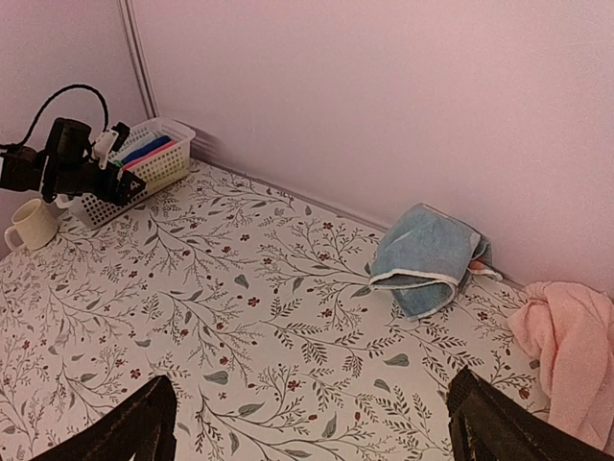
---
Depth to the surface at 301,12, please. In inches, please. Around 16.7 in.
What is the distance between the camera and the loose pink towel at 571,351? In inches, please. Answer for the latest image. Around 11.3 in.
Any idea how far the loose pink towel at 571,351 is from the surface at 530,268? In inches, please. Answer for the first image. Around 6.5 in.
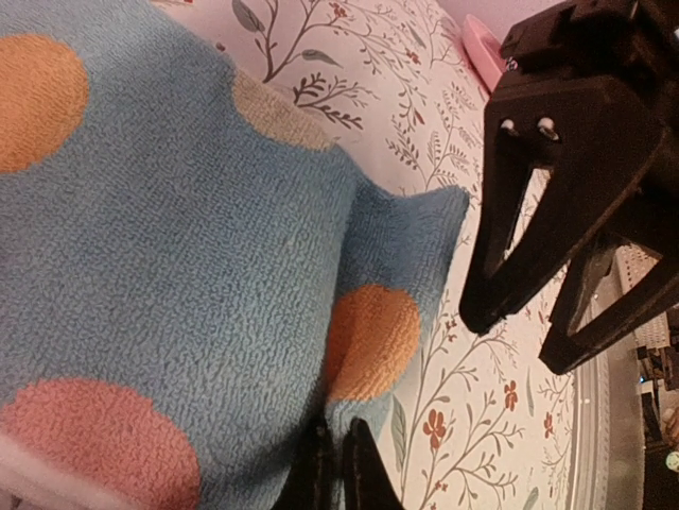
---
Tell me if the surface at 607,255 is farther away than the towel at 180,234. Yes.
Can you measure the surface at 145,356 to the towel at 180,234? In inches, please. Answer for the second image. Around 1.2 in.
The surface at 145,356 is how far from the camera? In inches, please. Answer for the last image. Around 2.6 in.
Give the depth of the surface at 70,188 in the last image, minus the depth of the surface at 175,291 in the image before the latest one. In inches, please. -16.4 in.
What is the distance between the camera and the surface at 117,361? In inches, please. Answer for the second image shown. Around 2.4 in.
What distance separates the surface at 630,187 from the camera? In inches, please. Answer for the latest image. Around 2.6 in.
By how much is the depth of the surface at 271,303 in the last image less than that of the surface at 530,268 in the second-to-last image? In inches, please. 13.3 in.
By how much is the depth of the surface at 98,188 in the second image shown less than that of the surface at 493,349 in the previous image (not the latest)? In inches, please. 11.5 in.
